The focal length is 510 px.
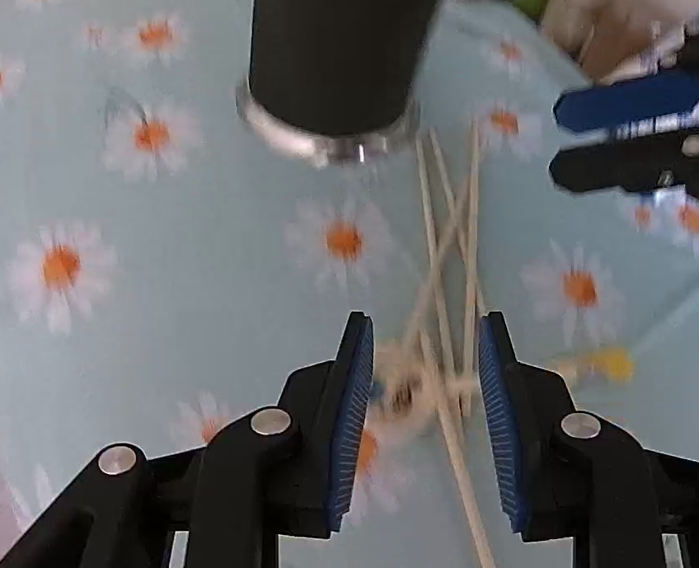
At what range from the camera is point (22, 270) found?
22.4 centimetres

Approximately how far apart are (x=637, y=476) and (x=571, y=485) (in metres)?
0.010

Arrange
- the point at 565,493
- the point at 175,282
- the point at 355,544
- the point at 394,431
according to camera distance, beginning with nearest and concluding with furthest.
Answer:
1. the point at 565,493
2. the point at 355,544
3. the point at 394,431
4. the point at 175,282

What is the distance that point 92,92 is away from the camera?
29.1cm

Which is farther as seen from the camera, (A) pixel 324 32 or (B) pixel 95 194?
(B) pixel 95 194

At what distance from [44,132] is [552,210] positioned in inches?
12.76

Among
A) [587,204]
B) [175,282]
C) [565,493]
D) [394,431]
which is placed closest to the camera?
[565,493]

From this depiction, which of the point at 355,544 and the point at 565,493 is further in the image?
the point at 355,544

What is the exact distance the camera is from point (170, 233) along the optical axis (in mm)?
249

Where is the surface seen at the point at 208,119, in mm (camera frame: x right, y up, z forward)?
(-88, 97, 292)

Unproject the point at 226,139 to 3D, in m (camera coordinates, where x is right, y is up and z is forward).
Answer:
(-0.074, 0.082, 0.286)

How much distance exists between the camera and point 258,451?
0.254ft

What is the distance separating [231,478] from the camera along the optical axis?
0.237 ft

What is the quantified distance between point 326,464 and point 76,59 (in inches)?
13.79

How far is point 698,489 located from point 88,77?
1.226ft

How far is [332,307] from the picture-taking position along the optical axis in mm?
242

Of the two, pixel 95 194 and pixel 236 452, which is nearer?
pixel 236 452

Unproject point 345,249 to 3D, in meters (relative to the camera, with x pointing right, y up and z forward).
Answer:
(-0.002, 0.018, 0.260)

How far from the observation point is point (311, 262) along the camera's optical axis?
0.253 meters

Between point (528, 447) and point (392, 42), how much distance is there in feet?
0.699

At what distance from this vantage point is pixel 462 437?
0.216 meters

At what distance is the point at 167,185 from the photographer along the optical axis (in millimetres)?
264

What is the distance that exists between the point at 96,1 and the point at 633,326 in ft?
1.530
